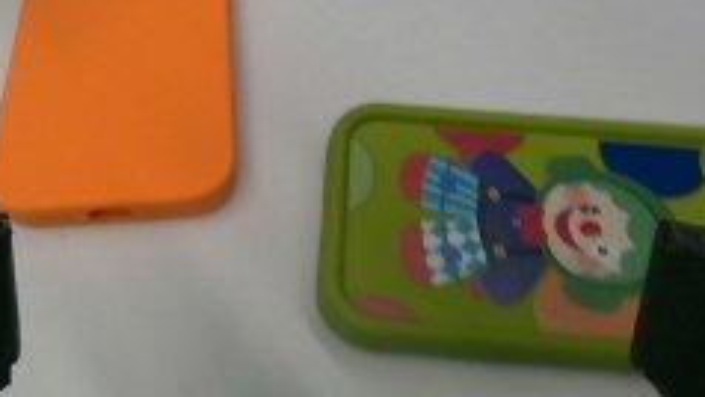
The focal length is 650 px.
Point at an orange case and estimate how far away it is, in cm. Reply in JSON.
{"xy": [114, 131], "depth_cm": 20.0}
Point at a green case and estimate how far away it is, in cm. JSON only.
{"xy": [493, 208], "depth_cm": 18.0}
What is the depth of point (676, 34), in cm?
23.1
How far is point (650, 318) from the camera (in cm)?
8.7
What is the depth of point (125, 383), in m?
0.17
